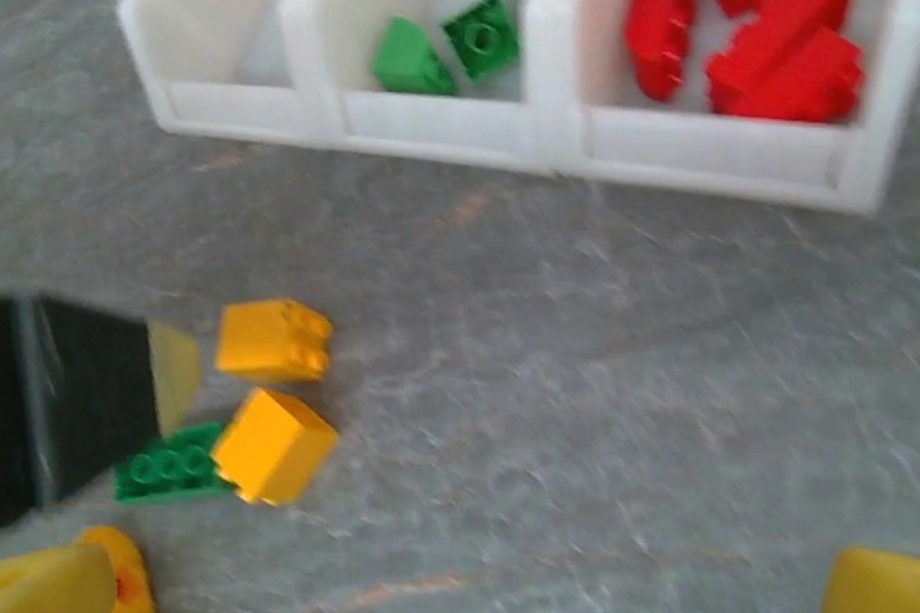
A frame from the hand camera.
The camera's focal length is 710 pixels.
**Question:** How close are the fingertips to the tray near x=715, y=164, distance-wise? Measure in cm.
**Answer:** approximately 21.0 cm

